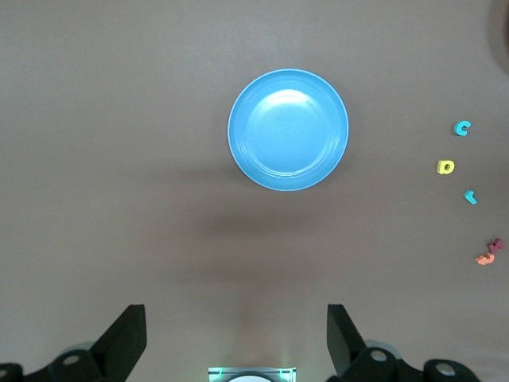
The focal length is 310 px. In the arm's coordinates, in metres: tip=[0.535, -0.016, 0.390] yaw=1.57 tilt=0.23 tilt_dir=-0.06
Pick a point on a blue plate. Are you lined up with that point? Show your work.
Blue plate: at (289, 118)
Where the gripper would land: (253, 159)
Error right in the image ≈ 0.060 m
Error up in the image ≈ 0.066 m
Image right, in the arm's axes = (cos(yaw), sin(yaw)) = (cos(1.57), sin(1.57)) = (0.001, 1.000)
Image up, in the arm's axes = (-sin(yaw), cos(yaw)) = (-1.000, 0.001)
Move = error right · image right + error up · image up = 0.060 · (0.001, 1.000) + 0.066 · (-1.000, 0.001) = (-0.066, 0.060) m
New position = tip + move = (0.535, -0.016) + (-0.066, 0.060) = (0.469, 0.044) m
Length of the move = √((-0.066)² + 0.060²) = 0.089 m
Lined up (within 0.02 m)? 0.089 ≥ 0.02, so no
